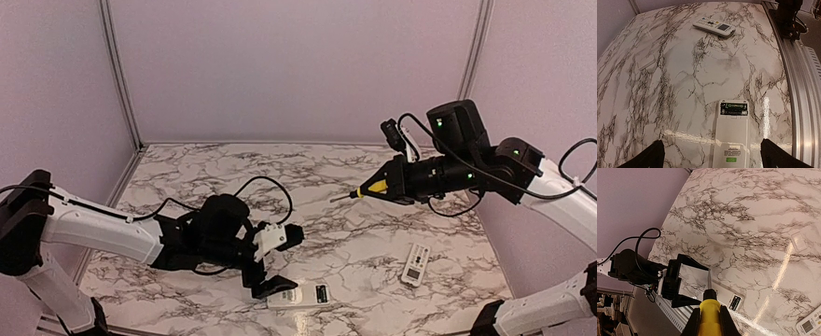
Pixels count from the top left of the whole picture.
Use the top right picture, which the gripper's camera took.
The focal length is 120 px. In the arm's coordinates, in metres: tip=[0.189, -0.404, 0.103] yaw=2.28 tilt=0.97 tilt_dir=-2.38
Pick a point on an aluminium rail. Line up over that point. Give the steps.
Aluminium rail: at (796, 87)
Going straight down, the gripper lands at: (717, 149)
Offset right in the image ≈ 0.174 m
Offset up in the image ≈ 0.101 m
Image right, in the arm's axes = (cos(yaw), sin(yaw)) = (cos(2.28), sin(2.28)) = (-0.651, 0.759)
Image up, in the arm's axes = (-sin(yaw), cos(yaw)) = (-0.759, -0.651)
Move = offset right · image right + offset up · image up = 0.174 · (-0.651, 0.759) + 0.101 · (-0.759, -0.651) = (-0.190, 0.066) m
New position = tip + move = (0.189, -0.404) + (-0.190, 0.066) = (-0.001, -0.338) m
Distance to move = √((-0.190)² + 0.066²) = 0.201 m
Lined up already (within 0.02 m)? 0.201 ≥ 0.02, so no
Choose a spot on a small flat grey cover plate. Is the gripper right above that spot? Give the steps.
Small flat grey cover plate: at (646, 62)
Going straight down, the gripper lands at: (717, 149)
Offset right in the image ≈ -0.187 m
Offset up in the image ≈ 0.205 m
Image right, in the arm's axes = (cos(yaw), sin(yaw)) = (cos(2.28), sin(2.28)) = (-0.651, 0.759)
Image up, in the arm's axes = (-sin(yaw), cos(yaw)) = (-0.759, -0.651)
Move = offset right · image right + offset up · image up = -0.187 · (-0.651, 0.759) + 0.205 · (-0.759, -0.651) = (-0.034, -0.275) m
New position = tip + move = (0.189, -0.404) + (-0.034, -0.275) = (0.155, -0.679) m
Distance to move = √((-0.034)² + (-0.275)²) = 0.277 m
Lined up (within 0.02 m)? 0.277 ≥ 0.02, so no
